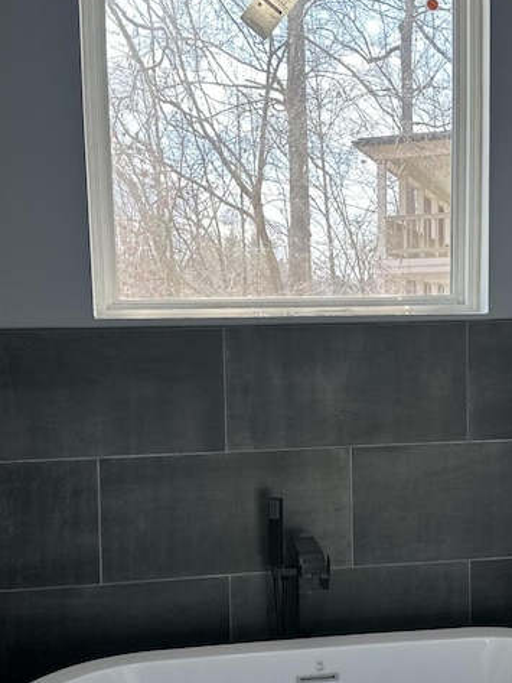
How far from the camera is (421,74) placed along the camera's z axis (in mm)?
2538

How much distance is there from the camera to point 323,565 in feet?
6.91

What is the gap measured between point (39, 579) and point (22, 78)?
54.9 inches

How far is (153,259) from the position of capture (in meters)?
2.45

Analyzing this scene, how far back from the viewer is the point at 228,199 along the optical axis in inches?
97.4

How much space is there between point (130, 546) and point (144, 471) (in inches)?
8.8

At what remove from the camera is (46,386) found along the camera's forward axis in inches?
91.5

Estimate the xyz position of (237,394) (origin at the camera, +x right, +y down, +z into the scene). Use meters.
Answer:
(-0.05, 0.16, 2.38)

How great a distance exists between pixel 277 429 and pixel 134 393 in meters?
0.43

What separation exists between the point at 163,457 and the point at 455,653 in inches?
39.3

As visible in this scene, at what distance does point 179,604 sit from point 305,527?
43 cm

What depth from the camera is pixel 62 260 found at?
2325 mm

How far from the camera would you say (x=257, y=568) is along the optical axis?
2.41 m

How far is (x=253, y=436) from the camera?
7.86ft

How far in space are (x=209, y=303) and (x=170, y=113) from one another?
22.3 inches

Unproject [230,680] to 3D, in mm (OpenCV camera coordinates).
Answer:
(-71, 926, 2200)

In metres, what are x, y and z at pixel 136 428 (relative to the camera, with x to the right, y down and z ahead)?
(-0.34, 0.25, 2.36)

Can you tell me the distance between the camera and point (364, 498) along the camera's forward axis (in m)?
2.44
